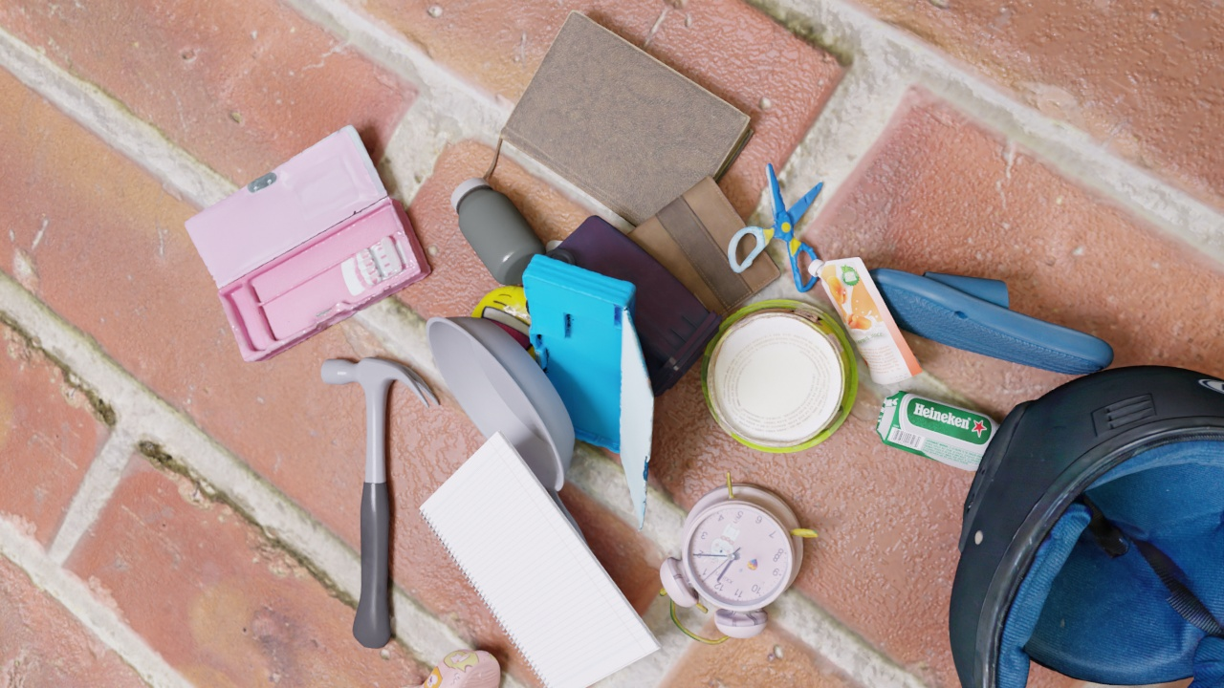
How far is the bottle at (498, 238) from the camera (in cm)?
87.4
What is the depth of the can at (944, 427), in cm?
78.9
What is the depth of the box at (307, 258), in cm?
94.0
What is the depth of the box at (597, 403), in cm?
77.0
